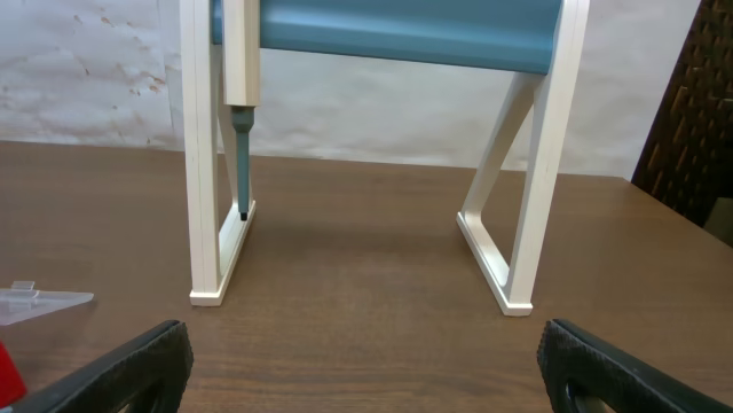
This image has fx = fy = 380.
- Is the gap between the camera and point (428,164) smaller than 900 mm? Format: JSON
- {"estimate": true}
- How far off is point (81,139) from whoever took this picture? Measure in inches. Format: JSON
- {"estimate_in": 23.0}
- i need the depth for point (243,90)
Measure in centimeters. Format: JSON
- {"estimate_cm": 25.9}
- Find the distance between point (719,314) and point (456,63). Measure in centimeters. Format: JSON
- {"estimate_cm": 37.8}
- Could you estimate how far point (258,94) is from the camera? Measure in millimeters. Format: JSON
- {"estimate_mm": 268}
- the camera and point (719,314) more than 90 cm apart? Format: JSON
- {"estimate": false}
